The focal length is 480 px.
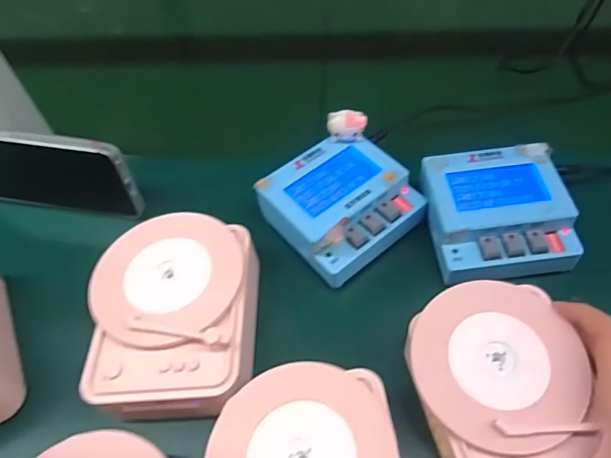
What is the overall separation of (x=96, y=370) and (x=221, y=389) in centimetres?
8.0

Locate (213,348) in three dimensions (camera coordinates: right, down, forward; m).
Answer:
(-0.057, 0.074, 0.310)

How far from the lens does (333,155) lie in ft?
1.302

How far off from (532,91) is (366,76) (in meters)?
0.234

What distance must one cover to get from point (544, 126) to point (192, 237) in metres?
0.426

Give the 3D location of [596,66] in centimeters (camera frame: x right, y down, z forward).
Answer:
(32.9, -18.3, 51.1)

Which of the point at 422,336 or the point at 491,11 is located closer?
the point at 422,336

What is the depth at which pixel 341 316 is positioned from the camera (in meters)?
0.368

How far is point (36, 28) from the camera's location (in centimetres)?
70.8

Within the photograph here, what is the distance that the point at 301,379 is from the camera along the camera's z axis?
0.290m

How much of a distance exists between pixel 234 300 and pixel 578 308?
0.218 metres

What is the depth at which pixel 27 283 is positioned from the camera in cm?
42.2

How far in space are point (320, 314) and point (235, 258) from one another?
3.09 inches

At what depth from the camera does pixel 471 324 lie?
0.978 feet

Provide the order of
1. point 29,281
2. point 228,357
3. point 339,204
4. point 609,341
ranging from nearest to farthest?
point 609,341, point 228,357, point 339,204, point 29,281

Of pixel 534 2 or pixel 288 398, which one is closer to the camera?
pixel 288 398

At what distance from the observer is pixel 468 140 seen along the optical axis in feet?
1.926

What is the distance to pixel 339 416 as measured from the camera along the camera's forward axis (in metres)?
0.277

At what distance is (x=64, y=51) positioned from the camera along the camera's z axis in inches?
27.20

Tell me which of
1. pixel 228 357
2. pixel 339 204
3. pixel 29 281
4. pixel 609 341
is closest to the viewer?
pixel 609 341

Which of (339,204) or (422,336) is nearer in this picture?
(422,336)

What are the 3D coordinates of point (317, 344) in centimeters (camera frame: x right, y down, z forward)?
(0.9, 8.4, 35.7)

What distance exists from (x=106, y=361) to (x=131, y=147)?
0.549m
